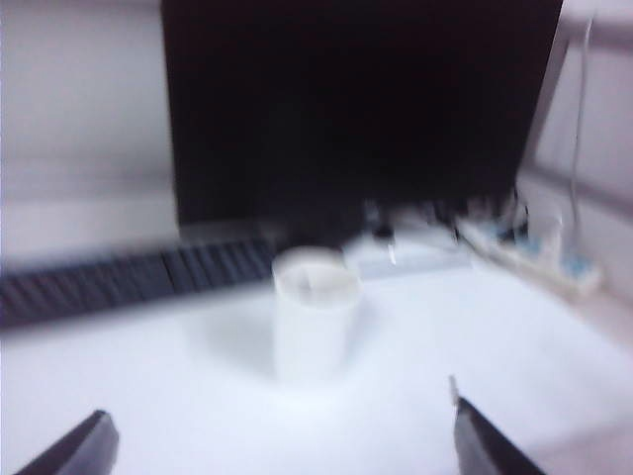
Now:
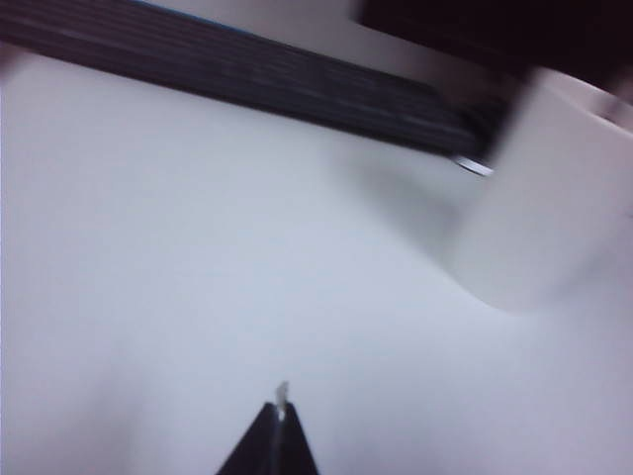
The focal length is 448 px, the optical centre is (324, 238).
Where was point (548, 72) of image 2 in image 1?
[281, 264]
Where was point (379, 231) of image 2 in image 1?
[228, 379]
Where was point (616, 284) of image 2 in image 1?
[397, 342]
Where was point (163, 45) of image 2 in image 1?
[42, 300]
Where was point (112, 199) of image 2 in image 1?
[42, 443]
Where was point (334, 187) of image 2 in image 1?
[193, 357]
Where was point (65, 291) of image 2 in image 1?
out of view
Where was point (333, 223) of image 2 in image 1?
[195, 388]
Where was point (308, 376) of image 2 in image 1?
out of view
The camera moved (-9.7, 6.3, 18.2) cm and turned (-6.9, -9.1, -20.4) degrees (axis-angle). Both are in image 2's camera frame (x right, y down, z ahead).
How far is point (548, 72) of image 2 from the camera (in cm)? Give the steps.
Same point in image 1: (281, 264)
Lens distortion: small
Corrected for the turn = (281, 264) rotated by (6.9, 9.1, 20.4) degrees = (354, 207)
Disparity in x = 354 - 548 = -194 px
Pixels from centre = 354 - 324 = 30 px
Depth = (focal length * move right - pixels from centre * move ahead) / disparity = (448 * (-9.7) - 30 * 18.2) / (-194) = (-4345.6 - 546) / (-194) = -4891.6 / (-194) = 25.2 cm
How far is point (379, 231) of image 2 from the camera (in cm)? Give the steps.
Same point in image 1: (228, 379)
Lens distortion: small
Corrected for the turn = (228, 379) rotated by (6.9, 9.1, 20.4) degrees = (269, 292)
Disparity in x = 269 - 379 = -110 px
Pixels from centre = 269 - 324 = -55 px
Depth = (focal length * move right - pixels from centre * move ahead) / disparity = (448 * (-9.7) - (-55) * 18.2) / (-110) = (-4345.6 - (-1001)) / (-110) = -3344.6 / (-110) = 30.4 cm
